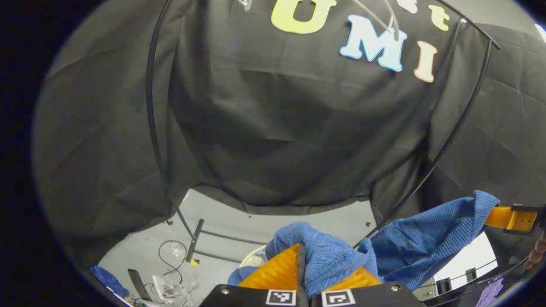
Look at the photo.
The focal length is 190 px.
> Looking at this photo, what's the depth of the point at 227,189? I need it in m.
~1.136 m
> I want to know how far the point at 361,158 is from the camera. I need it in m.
~1.044 m
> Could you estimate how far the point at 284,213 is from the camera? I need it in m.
~1.109 m
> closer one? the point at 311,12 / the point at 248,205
The point at 311,12
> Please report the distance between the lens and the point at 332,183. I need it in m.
~1.135 m
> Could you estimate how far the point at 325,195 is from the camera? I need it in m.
~1.177 m
